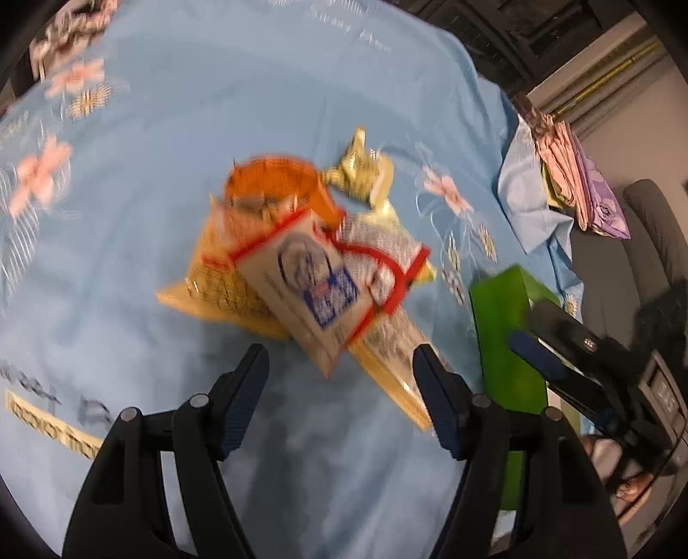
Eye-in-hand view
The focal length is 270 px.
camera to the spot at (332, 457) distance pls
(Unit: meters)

0.141 meters.

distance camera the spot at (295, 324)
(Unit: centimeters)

13.7 centimeters.

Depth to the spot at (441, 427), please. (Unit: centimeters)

7.6 centimeters.

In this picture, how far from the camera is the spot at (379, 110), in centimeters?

39.2 centimeters.

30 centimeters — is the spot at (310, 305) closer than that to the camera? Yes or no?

Yes.

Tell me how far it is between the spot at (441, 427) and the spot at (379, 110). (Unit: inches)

18.6 inches.

